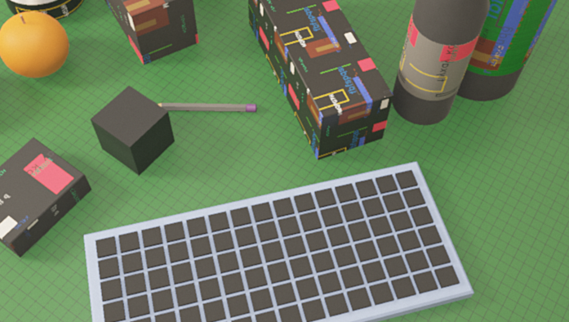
<question>The keyboard at pixel (277, 265) is less than 200 mm from camera, true?</question>
<answer>nope</answer>
<question>Checking: how far is pixel (381, 261) from the box at pixel (26, 196), in mm?</question>
<answer>approx. 304 mm</answer>
<question>Work out how far the block at pixel (133, 129) is from the keyboard at pixel (277, 265). Give it in mm.</question>
<answer>approx. 172 mm</answer>
<question>What depth does the camera see the block at pixel (133, 129) at, in mm?</question>
<answer>approx. 566 mm</answer>
<question>how far between pixel (438, 184) and pixel (148, 267)
Give it in mm.</question>
<answer>approx. 269 mm</answer>
